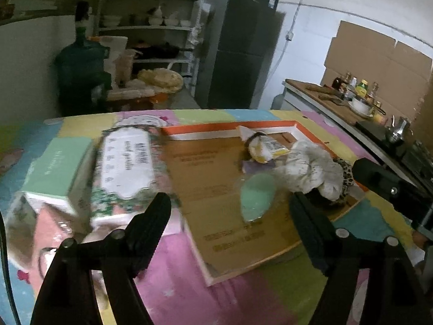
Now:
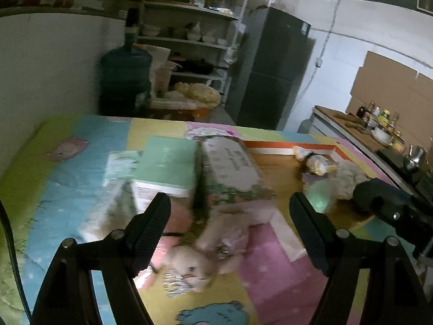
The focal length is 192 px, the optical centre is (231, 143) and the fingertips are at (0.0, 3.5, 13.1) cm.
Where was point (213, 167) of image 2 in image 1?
[103, 168]
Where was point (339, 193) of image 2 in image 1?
[289, 186]
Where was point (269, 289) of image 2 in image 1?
[177, 321]
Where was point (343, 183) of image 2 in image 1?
[294, 172]
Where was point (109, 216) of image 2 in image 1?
[10, 229]
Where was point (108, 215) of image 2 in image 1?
[9, 229]
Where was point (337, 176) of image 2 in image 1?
[287, 162]
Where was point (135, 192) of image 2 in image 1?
[31, 203]
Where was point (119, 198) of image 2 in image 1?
[19, 211]
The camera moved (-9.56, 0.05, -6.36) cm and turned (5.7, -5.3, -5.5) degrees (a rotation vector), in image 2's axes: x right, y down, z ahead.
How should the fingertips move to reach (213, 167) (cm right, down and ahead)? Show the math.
Match in image 1: (103, 168)
Lens distortion: too large to triangulate
Depth ≈ 23.4 cm
Right of the camera = (x - centre x) · depth / focal length = (213 - 231) · 23.4 / 192 = -2.2 cm
Down from the camera = (y - centre y) · depth / focal length = (167 - 143) · 23.4 / 192 = 2.9 cm
From the fingertips = (right, down, depth) - fingertips = (-2.2, 2.9, 23.4) - (0.0, 3.5, 13.1) = (-2.2, -0.6, 10.3) cm
If I closed now, would that point be between the fingertips? no
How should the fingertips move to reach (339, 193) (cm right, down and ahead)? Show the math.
Match in image 1: (289, 186)
Lens distortion: too large to triangulate
Depth ≈ 27.6 cm
Right of the camera ≈ 18.1 cm
Down from the camera ≈ 8.3 cm
From the fingertips = (right, down, depth) - fingertips = (18.1, 8.3, 27.6) - (0.0, 3.5, 13.1) = (18.1, 4.8, 14.5) cm
If I closed now, would that point be between the fingertips? no
